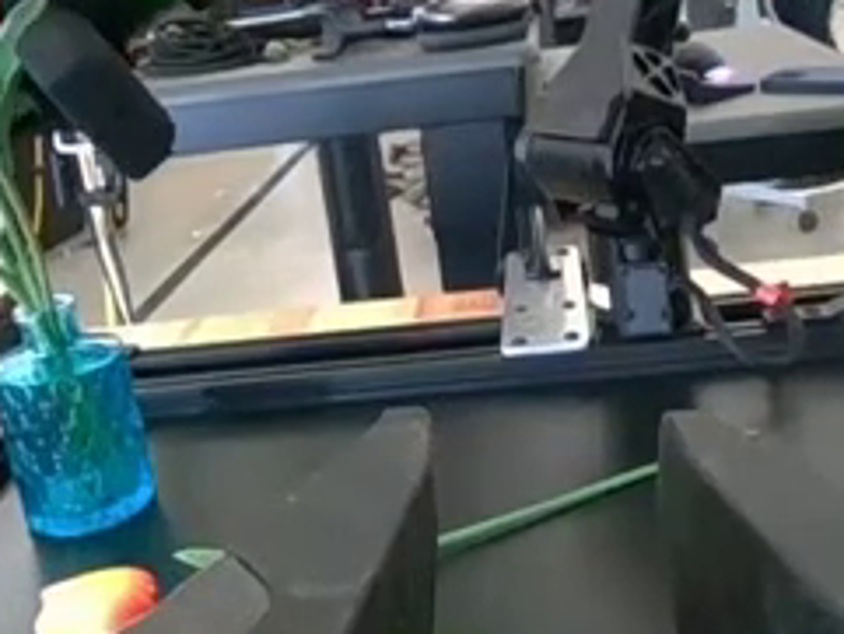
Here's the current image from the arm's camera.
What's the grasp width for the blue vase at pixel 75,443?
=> 0.060 m
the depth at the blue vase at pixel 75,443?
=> 0.518 m
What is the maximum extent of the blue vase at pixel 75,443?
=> 0.104 m
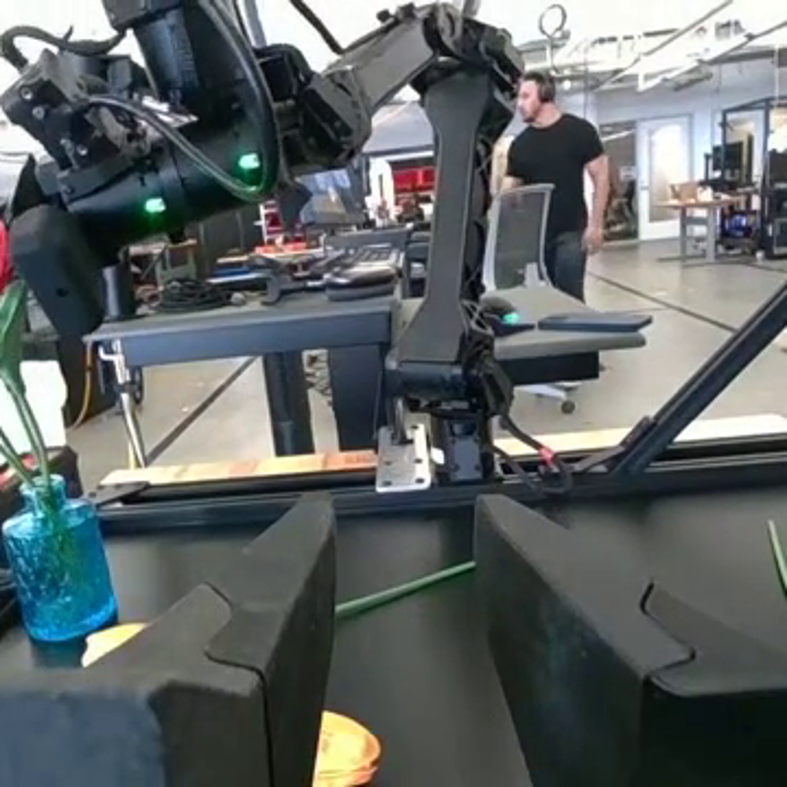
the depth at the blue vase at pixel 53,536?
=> 0.467 m
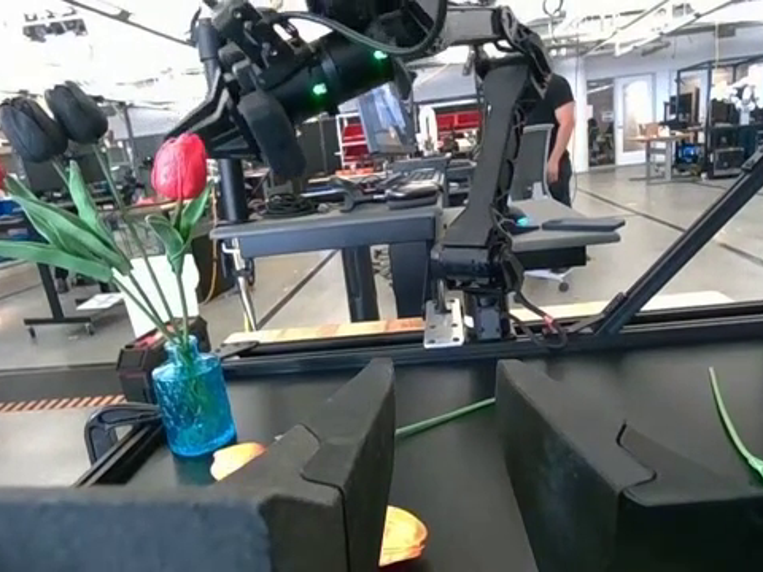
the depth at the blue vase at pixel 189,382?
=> 0.467 m
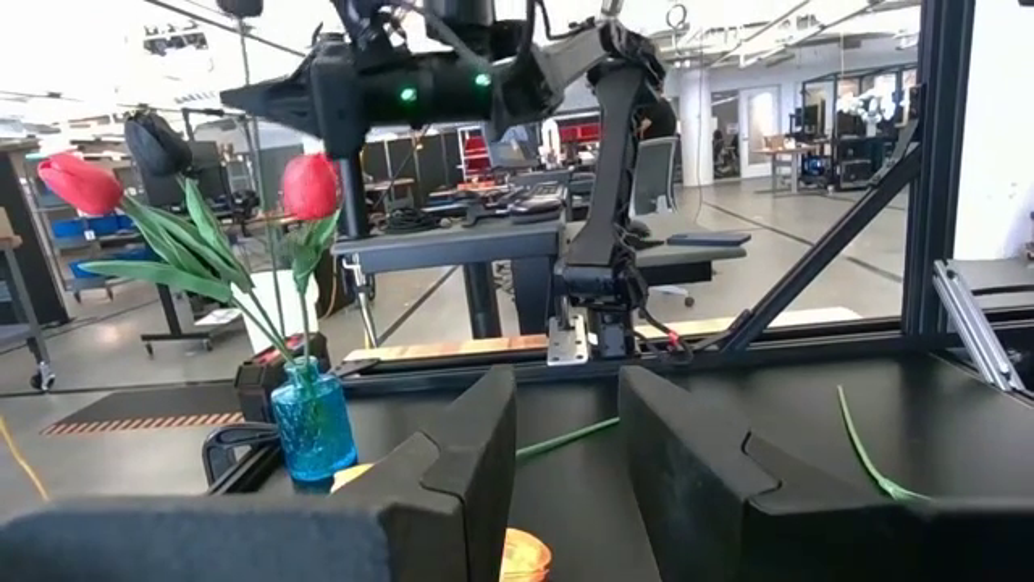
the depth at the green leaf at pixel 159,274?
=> 0.400 m
